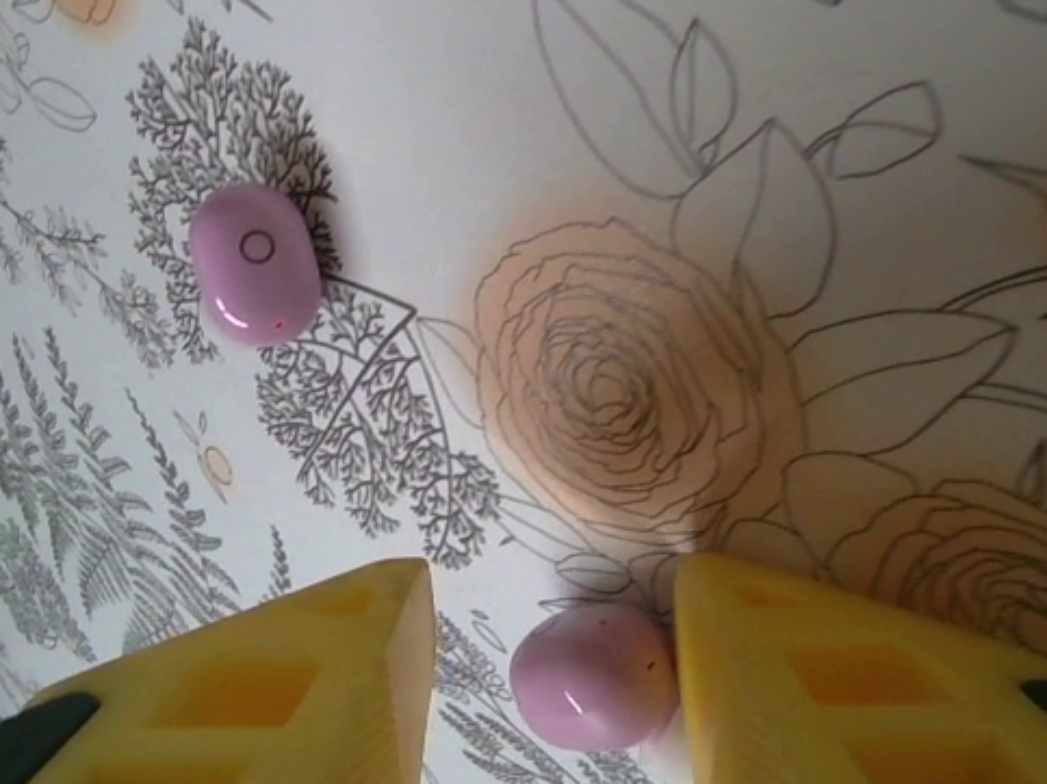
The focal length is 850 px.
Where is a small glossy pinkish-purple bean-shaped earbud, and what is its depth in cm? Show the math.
Pixel: (592, 678)
Opposite edges: (575, 607), (610, 749)
Size in pixels = √((610 − 575)² + (749 − 607)²) = 146 px
Real size ≈ 1.6 cm
Depth = focal length × real size / size in pixels = 850 × 1.6 / 146 = 9.3 cm
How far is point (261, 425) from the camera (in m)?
0.138
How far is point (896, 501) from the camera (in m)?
0.077
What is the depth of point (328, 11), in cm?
9.9
